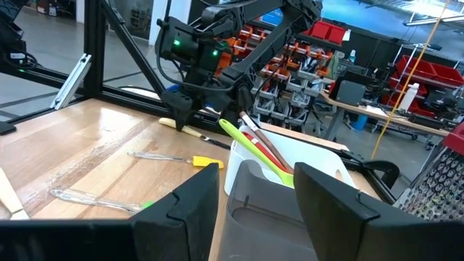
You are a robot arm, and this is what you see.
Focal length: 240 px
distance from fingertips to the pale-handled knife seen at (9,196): 32.7 centimeters
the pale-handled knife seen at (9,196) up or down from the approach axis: down
